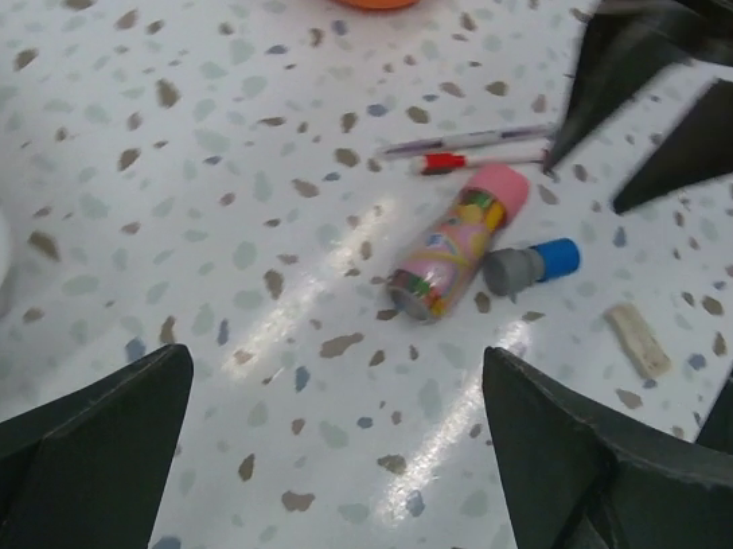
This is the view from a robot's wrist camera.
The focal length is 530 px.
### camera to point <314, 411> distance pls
About 0.331 metres from the camera.

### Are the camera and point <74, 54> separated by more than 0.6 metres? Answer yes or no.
no

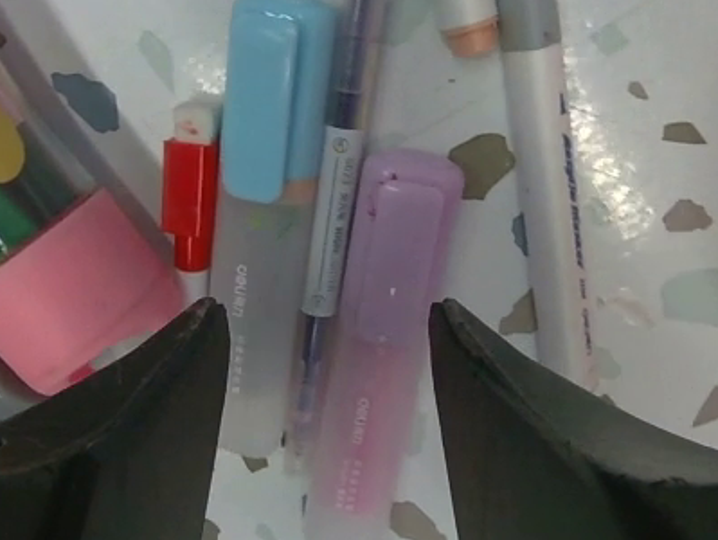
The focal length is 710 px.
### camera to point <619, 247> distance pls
About 0.177 metres from the camera.

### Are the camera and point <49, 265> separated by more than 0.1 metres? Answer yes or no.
yes

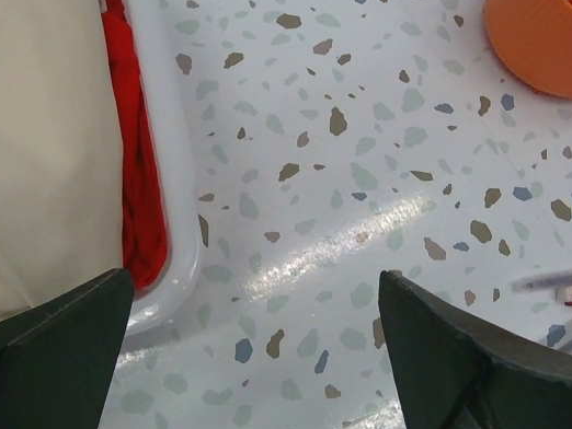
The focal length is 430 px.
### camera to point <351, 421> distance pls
About 0.283 metres from the camera.

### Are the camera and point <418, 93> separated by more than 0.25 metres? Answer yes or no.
yes

